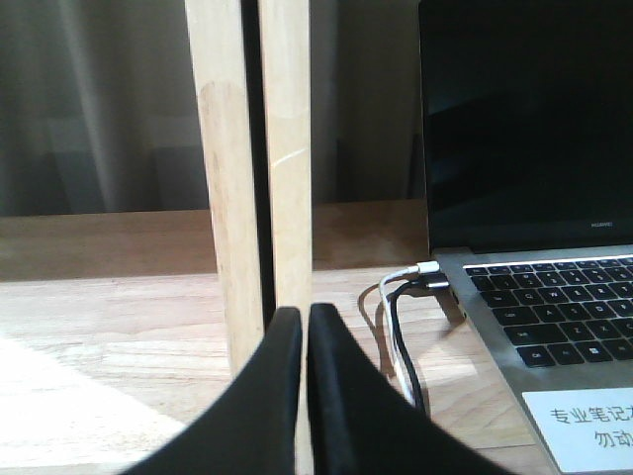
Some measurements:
Question: Tell me the sideways distance I'd have to cover to line up with the white label at (584, 430). Use mm.
Answer: 152 right

